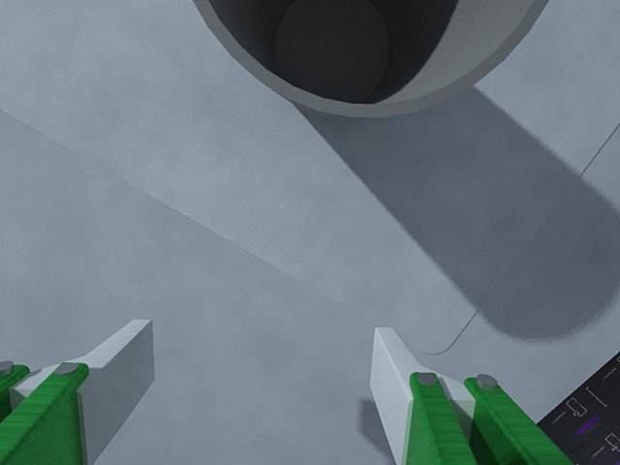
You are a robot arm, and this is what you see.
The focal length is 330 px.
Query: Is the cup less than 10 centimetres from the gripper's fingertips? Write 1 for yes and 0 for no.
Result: 0
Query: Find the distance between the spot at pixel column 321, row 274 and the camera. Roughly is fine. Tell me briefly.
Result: Approximately 19 centimetres.
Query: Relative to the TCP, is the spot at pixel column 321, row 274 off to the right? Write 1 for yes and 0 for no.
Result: 1
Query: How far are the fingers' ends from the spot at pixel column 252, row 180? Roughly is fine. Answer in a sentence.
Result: It's 9 centimetres.
